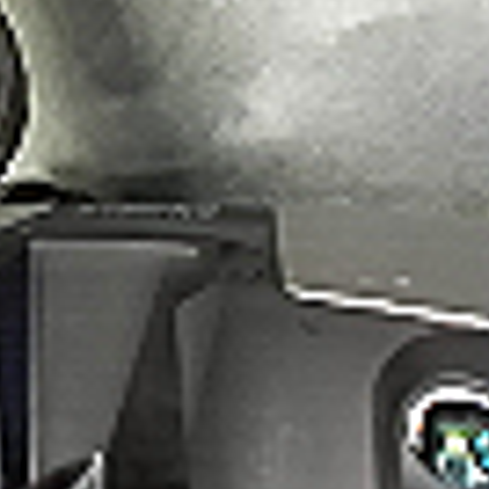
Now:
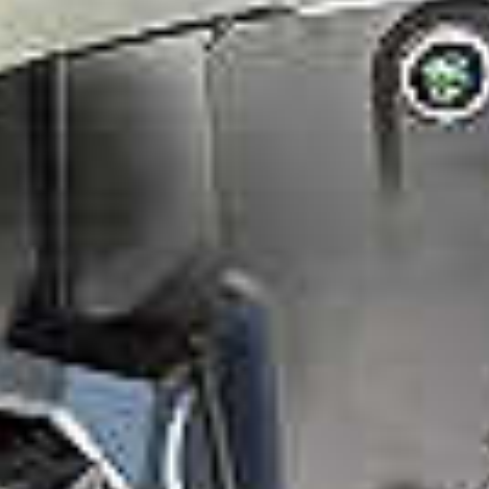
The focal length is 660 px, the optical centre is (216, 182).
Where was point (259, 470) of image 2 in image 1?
out of view
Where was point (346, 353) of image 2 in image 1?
out of view
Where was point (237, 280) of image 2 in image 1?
out of view
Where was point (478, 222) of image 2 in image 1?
out of view
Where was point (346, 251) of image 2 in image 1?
out of view
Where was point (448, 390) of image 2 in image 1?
out of view
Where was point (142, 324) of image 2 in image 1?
out of view
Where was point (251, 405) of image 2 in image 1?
out of view
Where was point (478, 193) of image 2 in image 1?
out of view
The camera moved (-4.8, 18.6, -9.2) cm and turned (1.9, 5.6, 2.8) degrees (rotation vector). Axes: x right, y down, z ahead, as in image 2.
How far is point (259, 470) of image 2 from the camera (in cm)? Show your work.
In image 1: out of view, so can't triangulate
Estimated depth ≈ 47.3 cm
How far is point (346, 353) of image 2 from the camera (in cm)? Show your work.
In image 1: out of view, so can't triangulate
Estimated depth ≈ 44.8 cm
